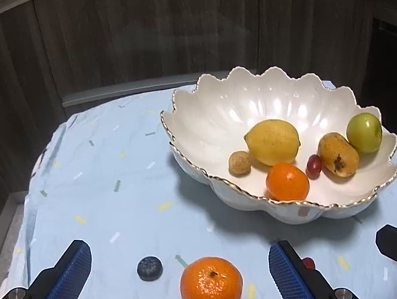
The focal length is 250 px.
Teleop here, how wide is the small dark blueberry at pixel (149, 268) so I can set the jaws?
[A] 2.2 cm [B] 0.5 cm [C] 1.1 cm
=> A
